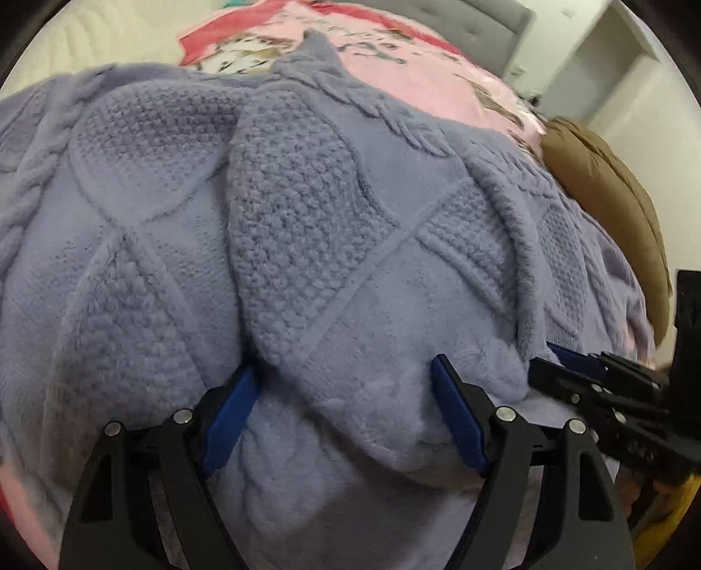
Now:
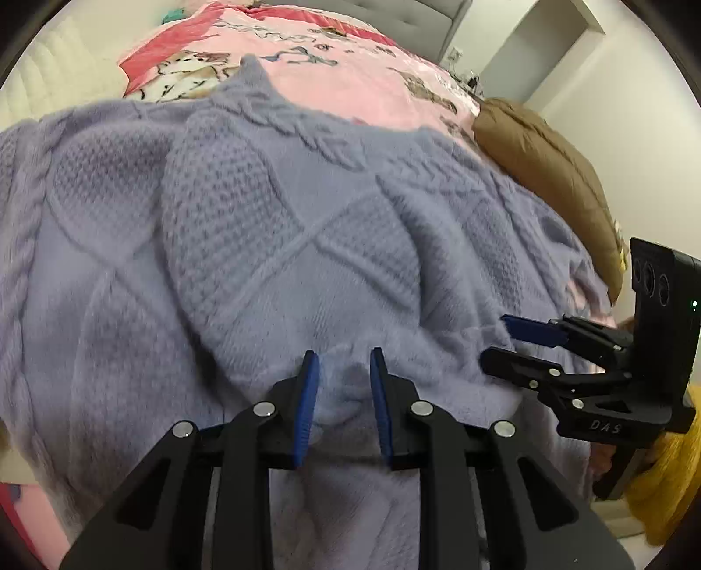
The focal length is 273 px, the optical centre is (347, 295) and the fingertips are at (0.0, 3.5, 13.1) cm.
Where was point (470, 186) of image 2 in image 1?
[543, 188]
